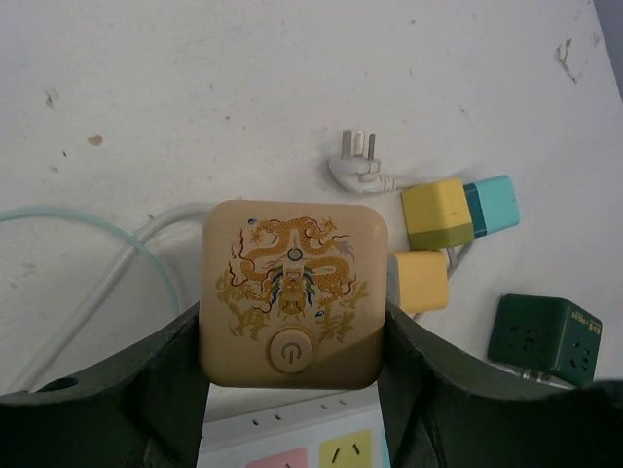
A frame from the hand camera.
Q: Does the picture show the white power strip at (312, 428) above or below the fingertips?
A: below
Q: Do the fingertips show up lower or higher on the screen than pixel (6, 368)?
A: higher
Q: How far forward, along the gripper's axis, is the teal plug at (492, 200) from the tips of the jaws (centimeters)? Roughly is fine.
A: 12 cm
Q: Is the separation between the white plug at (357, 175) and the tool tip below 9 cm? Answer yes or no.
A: no
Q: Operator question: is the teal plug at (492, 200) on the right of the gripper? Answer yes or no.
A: yes
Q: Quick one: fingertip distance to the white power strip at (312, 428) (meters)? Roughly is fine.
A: 0.09 m
